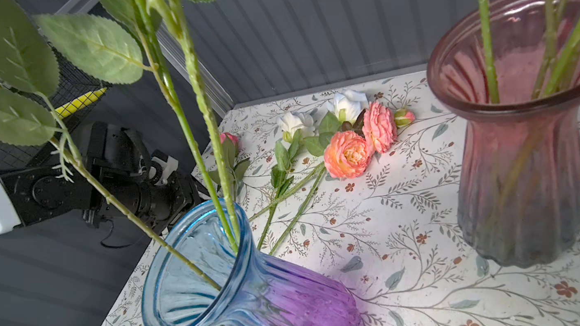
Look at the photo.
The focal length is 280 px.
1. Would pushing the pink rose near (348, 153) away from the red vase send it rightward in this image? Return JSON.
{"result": "no"}
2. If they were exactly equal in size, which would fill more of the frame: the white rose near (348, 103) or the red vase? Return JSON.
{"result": "the red vase"}
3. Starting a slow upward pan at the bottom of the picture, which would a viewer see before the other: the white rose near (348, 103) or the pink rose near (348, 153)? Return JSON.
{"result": "the pink rose"}
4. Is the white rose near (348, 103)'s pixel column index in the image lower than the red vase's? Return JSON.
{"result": "yes"}
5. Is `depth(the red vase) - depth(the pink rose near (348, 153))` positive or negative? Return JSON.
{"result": "negative"}
